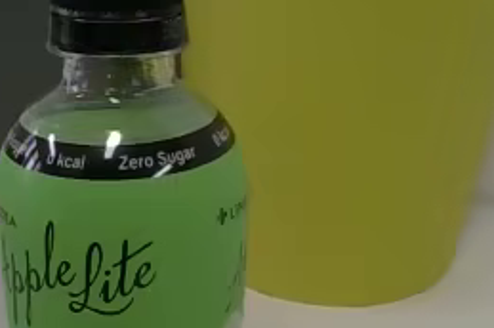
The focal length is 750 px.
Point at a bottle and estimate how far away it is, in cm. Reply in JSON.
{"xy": [123, 321], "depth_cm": 17.2}
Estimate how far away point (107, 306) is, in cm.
17.0
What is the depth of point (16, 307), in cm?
18.5
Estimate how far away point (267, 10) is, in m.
0.340
